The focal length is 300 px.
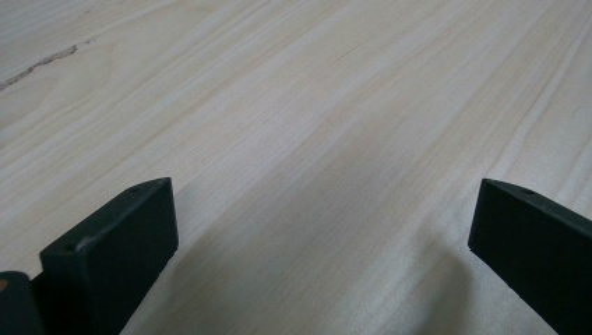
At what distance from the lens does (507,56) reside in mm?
148

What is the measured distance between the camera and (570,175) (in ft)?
0.38

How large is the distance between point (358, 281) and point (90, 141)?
0.385 ft

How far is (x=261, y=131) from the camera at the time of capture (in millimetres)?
127

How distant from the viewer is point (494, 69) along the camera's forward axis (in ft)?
0.47

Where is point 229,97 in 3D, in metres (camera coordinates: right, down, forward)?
(-0.030, -0.032, 0.135)

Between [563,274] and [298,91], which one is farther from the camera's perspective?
[298,91]

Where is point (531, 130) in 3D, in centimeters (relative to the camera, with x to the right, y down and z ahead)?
(9.9, -1.6, 12.7)

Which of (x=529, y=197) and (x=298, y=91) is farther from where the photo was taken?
(x=298, y=91)

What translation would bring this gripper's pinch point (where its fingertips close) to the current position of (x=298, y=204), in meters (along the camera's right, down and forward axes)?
(-0.009, 0.006, -0.002)

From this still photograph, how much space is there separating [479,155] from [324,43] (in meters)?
0.09

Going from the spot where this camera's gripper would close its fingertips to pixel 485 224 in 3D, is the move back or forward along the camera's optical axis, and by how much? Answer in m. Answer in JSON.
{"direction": "back", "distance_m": 0.034}

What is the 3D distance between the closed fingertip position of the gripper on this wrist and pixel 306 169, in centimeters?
1.0

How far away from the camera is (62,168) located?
117mm

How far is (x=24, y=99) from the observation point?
133mm

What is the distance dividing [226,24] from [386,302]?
0.15 m

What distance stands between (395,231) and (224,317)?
0.06 meters

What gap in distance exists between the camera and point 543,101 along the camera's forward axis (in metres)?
0.13

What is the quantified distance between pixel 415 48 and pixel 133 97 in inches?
5.36

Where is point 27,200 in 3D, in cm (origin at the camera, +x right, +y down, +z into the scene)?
(-9.9, 1.2, 11.1)

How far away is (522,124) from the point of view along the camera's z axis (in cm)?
12.8

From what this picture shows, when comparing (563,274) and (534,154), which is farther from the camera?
(534,154)

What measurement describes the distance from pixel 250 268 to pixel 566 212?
8.5 centimetres

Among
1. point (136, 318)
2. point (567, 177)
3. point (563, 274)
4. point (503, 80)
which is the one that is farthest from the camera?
point (503, 80)

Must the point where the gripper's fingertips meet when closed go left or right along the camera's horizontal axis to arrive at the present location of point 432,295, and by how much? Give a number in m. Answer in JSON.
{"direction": "right", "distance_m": 0.034}

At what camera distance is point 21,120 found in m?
0.13

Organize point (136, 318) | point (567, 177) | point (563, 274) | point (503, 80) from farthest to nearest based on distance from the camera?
point (503, 80) > point (567, 177) > point (136, 318) > point (563, 274)
